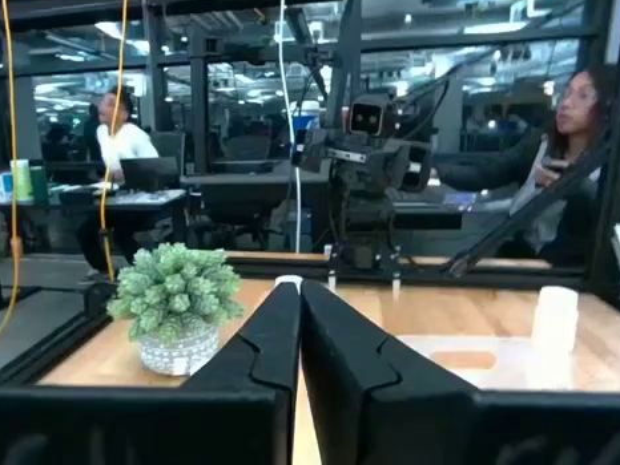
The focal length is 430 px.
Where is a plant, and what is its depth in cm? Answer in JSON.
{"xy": [177, 290], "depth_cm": 45.7}
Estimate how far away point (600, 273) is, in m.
0.664
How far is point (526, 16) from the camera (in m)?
3.355
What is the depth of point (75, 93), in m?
3.962
